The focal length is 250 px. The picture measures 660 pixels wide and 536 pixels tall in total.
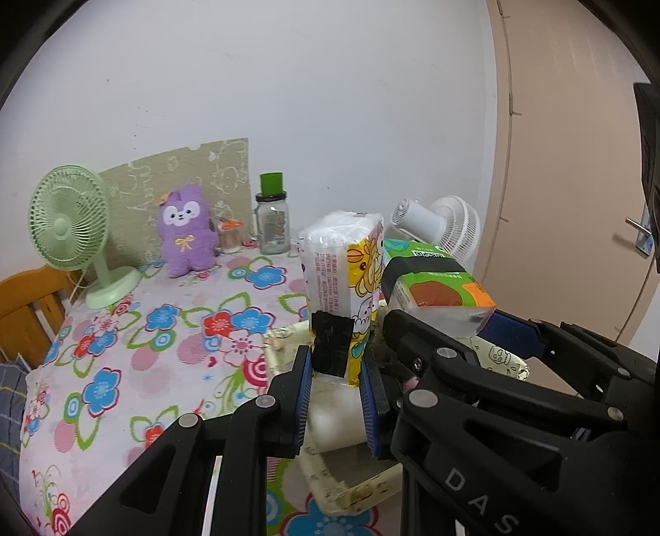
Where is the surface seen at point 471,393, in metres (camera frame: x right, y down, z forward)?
(0.039, 0.029, 0.059)

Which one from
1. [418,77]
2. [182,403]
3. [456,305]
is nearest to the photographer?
[456,305]

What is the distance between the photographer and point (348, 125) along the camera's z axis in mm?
634

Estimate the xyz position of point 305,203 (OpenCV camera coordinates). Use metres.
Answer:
(-0.079, -0.246, 0.705)

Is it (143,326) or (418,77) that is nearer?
(143,326)

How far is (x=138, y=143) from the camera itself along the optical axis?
0.411 meters

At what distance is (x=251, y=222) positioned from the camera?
0.664 metres

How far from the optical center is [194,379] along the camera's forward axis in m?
0.277

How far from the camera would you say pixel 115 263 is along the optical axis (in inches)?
20.28

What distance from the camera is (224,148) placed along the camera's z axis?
531mm

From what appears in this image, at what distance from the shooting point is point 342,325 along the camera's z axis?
0.316 feet

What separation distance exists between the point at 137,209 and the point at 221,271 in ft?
1.030

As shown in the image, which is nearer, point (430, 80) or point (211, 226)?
point (211, 226)

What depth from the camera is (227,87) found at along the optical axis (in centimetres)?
44.5

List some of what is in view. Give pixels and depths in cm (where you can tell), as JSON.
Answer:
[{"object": "purple plush toy", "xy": [186, 231], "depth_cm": 48.3}, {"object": "mint-green fan", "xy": [68, 223]}, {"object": "tablecloth", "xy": [136, 338], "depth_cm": 32.7}]

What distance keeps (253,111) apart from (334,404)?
66.5 cm

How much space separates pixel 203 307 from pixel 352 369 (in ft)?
1.245
